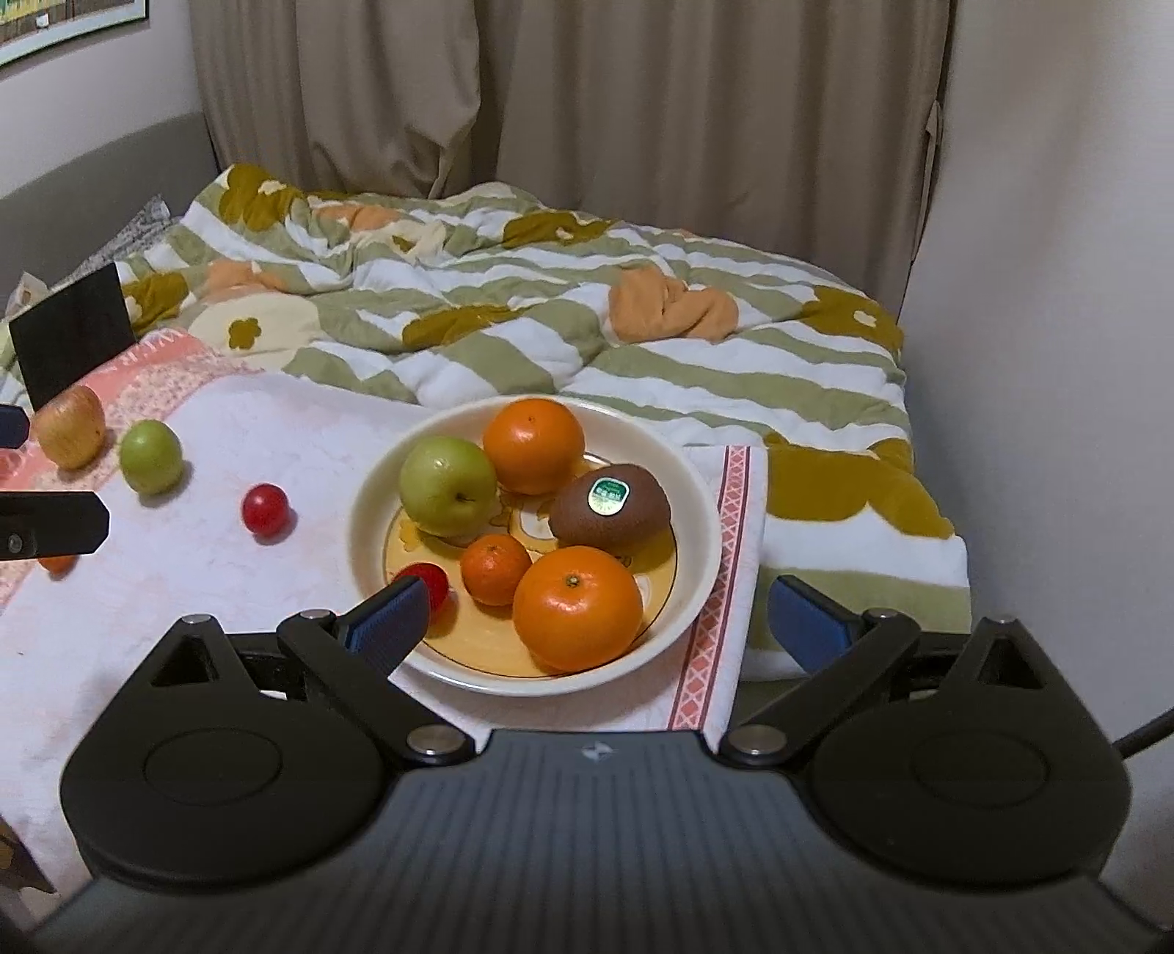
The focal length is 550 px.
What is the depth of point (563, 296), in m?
0.830
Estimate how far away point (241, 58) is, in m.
1.098
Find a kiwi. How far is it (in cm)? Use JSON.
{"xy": [613, 508], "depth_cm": 27.3}
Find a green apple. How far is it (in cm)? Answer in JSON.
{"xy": [446, 475], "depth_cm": 27.4}
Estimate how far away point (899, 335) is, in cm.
96.6
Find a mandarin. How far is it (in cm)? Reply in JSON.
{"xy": [536, 445], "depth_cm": 30.5}
